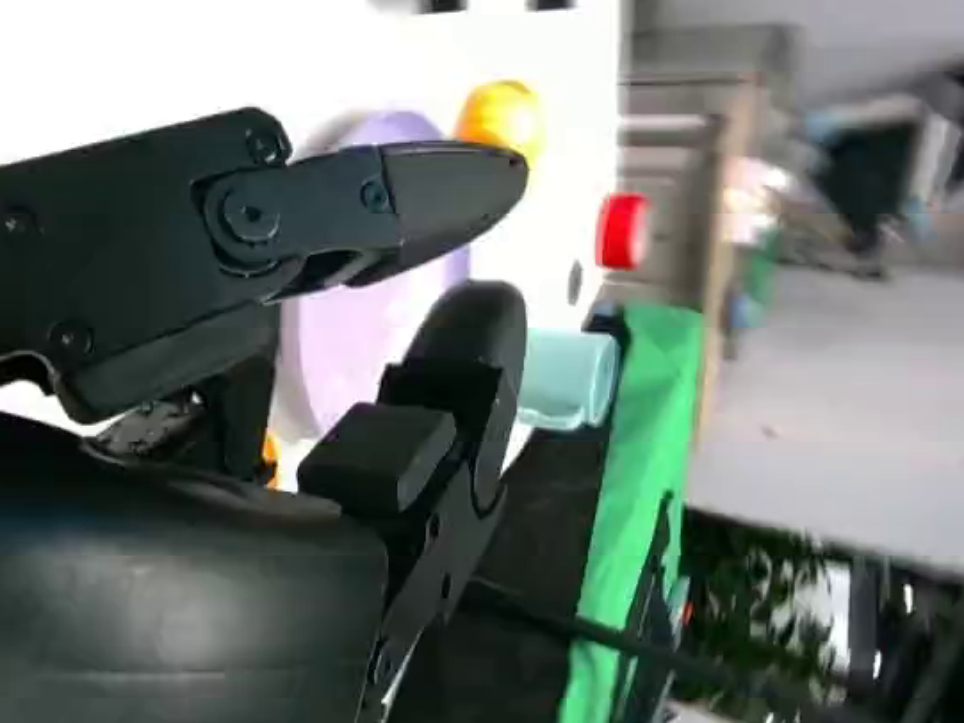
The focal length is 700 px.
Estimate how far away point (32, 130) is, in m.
0.215
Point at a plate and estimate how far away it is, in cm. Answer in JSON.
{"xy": [343, 358], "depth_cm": 39.2}
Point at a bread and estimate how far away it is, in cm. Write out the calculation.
Pixel: (499, 114)
Opposite edges: (466, 100), (543, 133)
Size in the image = √((543 − 466)² + (133 − 100)²) = 84 px
Actual size ≈ 5.7 cm
Distance from the camera = focal length × actual size / size in the image = 700 × 5.7 / 84 = 47.5 cm
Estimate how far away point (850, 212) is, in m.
2.203
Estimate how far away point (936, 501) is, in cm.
226.4
